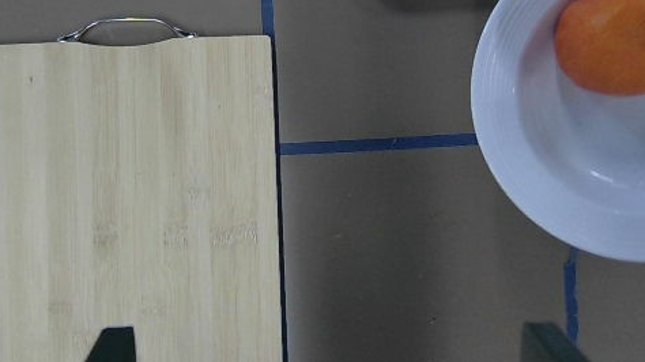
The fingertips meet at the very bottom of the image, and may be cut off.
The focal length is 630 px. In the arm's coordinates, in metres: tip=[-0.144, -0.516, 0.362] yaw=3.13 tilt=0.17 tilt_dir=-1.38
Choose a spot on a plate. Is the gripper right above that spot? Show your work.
Plate: at (600, 169)
Going straight down, the gripper lands at: (302, 214)
Offset right in the image ≈ 0.232 m
Offset up in the image ≈ 0.035 m
Image right, in the arm's axes = (cos(yaw), sin(yaw)) = (cos(3.13), sin(3.13)) = (-1.000, 0.012)
Image up, in the arm's axes = (-sin(yaw), cos(yaw)) = (-0.012, -1.000)
Move = offset right × image right + offset up × image up = 0.232 × (-1.000, 0.012) + 0.035 × (-0.012, -1.000) = (-0.232, -0.032) m
Goal = tip + move = (-0.144, -0.516) + (-0.232, -0.032) = (-0.376, -0.548) m
Length of the move = √((-0.232)² + (-0.032)²) = 0.234 m
Lined up (within 0.02 m)? 0.234 ≥ 0.02, so no
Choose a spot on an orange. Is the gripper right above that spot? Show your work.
Orange: at (622, 36)
Going straight down, the gripper lands at: (302, 214)
Offset right in the image ≈ 0.216 m
Offset up in the image ≈ 0.126 m
Image right, in the arm's axes = (cos(yaw), sin(yaw)) = (cos(3.13), sin(3.13)) = (-1.000, 0.012)
Image up, in the arm's axes = (-sin(yaw), cos(yaw)) = (-0.012, -1.000)
Move = offset right × image right + offset up × image up = 0.216 × (-1.000, 0.012) + 0.126 × (-0.012, -1.000) = (-0.218, -0.123) m
Goal = tip + move = (-0.144, -0.516) + (-0.218, -0.123) = (-0.362, -0.639) m
Length of the move = √((-0.218)² + (-0.123)²) = 0.250 m
Lined up (within 0.02 m)? 0.250 ≥ 0.02, so no
